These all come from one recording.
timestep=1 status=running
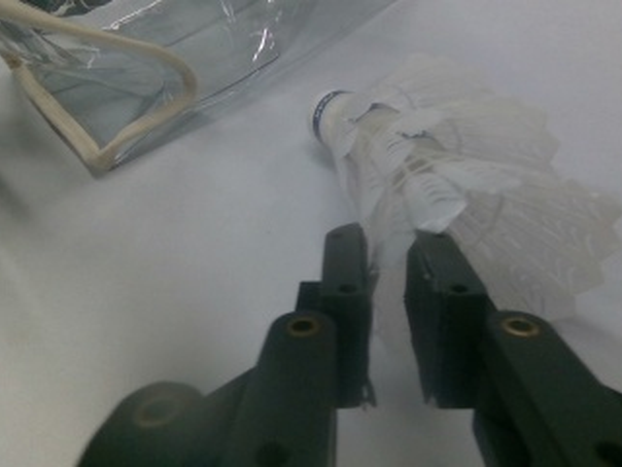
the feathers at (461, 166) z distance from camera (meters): 0.104
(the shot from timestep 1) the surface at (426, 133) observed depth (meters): 0.123
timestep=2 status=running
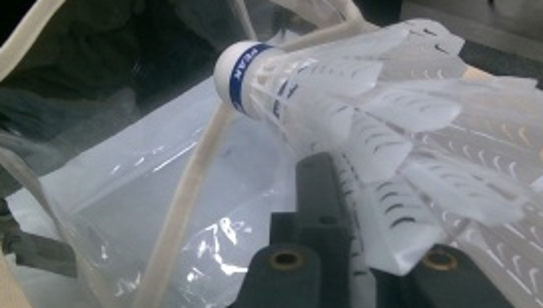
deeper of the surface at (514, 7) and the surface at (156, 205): surface at (514, 7)
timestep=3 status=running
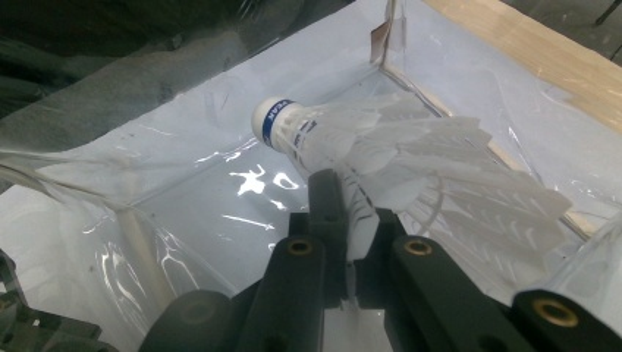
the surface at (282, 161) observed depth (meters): 0.241
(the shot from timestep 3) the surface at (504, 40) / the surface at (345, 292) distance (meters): 0.353
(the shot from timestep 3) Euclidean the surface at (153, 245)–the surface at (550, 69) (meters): 0.377
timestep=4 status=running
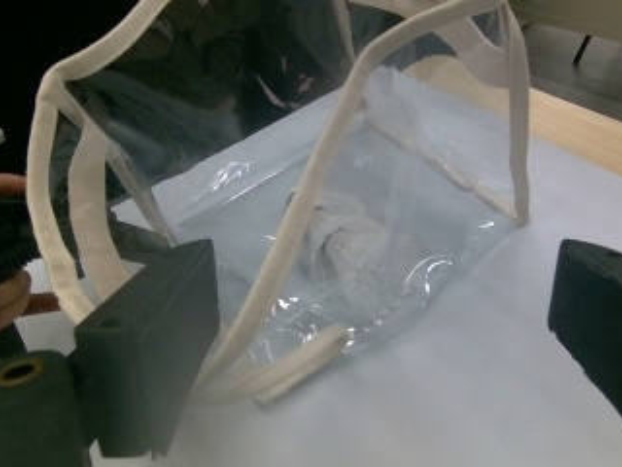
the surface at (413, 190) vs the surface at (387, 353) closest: surface at (387, 353)
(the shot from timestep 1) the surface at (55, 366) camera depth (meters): 0.158
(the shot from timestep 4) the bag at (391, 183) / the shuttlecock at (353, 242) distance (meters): 0.076
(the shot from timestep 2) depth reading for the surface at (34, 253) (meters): 0.276
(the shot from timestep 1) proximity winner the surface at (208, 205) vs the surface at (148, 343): surface at (148, 343)
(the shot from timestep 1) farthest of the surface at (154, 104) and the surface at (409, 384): surface at (154, 104)
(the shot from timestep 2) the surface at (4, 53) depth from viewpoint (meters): 0.233
